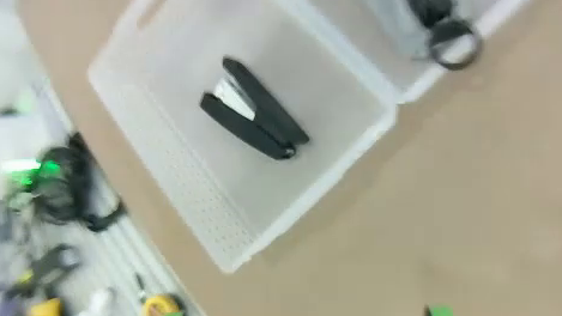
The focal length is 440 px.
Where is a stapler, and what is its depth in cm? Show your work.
Location: (242, 104)
Edge pixels: (232, 133), (271, 94)
Size in pixels = sqrt((271 - 232)**2 + (133 - 94)**2) = 55 px
Actual size ~ 5.5 cm
Depth = focal length * actual size / size in pixels = 440 * 5.5 / 55 = 44.0 cm
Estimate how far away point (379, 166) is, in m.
0.408
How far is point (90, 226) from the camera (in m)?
0.733
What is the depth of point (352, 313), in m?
0.425
